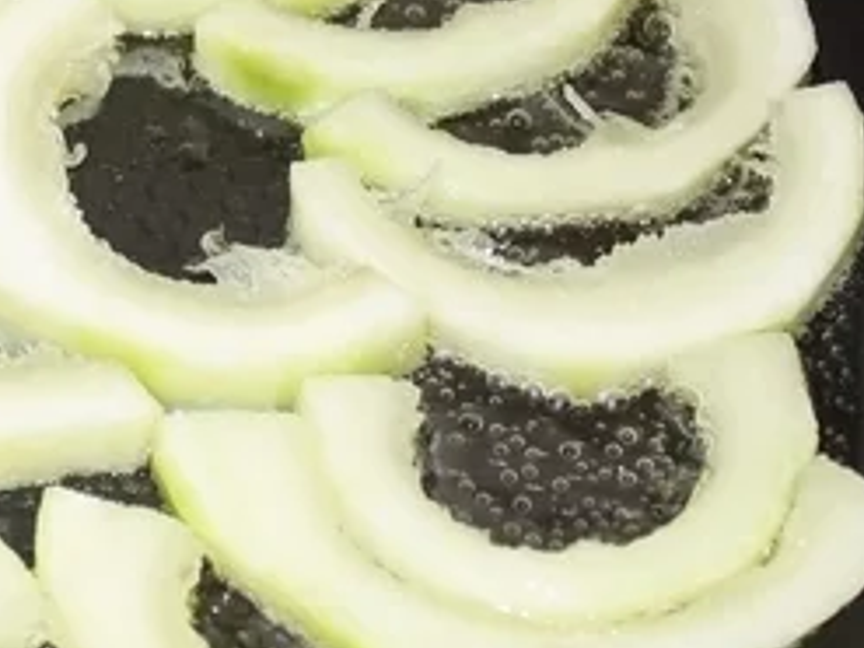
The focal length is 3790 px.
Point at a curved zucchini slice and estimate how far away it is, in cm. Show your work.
Pixel: (484, 646)
Endpoints: (183, 520), (855, 597)
Apparent size = √((855 - 183)² + (597 - 520)²) = 676 px
True size ≈ 7.5 cm
Distance = focal length · true size / apparent size = 3790 · 7.5 / 676 = 42.0 cm
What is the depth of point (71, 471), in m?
0.440
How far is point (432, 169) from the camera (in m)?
0.456
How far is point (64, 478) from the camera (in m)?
0.441
